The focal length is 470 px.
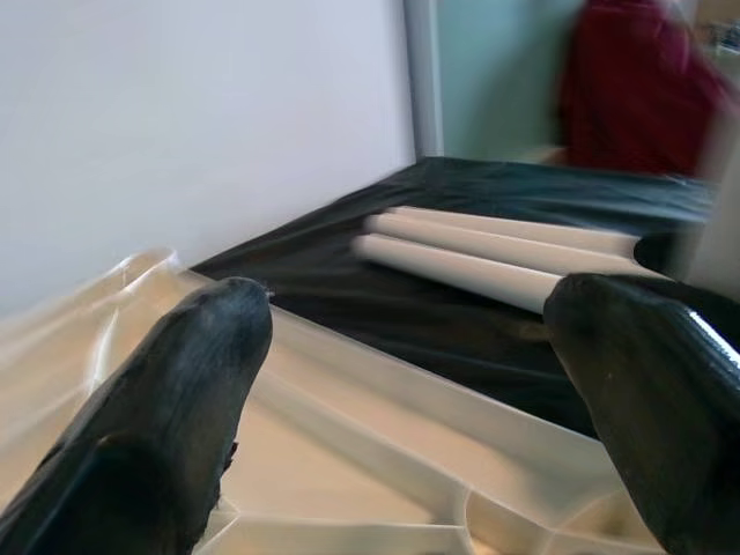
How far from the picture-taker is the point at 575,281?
0.301ft

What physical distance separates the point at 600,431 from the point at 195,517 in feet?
0.220

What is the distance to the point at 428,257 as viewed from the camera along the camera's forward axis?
42.1cm

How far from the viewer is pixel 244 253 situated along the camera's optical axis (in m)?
0.576

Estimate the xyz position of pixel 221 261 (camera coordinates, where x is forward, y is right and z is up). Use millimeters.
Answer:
(560, -184, 20)

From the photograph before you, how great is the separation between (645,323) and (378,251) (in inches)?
16.08

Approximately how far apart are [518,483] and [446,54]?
3.104ft

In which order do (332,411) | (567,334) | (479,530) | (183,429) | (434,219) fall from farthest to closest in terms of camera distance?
1. (434,219)
2. (332,411)
3. (479,530)
4. (567,334)
5. (183,429)

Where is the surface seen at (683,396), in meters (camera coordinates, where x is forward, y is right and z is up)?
(0.064, 0.042, -0.016)

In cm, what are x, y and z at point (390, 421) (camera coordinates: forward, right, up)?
(24.9, 0.8, -7.6)

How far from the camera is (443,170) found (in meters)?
0.792

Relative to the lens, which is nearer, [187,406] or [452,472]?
[187,406]

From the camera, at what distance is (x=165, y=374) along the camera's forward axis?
6.4 cm

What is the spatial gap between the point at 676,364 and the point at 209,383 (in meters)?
0.067

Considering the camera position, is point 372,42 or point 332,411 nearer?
point 332,411

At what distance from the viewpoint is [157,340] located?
0.224 ft

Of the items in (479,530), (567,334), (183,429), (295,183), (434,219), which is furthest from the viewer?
(295,183)

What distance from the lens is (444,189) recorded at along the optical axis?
0.724 meters

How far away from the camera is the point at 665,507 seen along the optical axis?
66mm

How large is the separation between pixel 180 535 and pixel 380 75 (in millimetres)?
866

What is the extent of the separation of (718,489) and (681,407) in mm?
10

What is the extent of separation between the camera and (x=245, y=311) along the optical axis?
0.278 feet
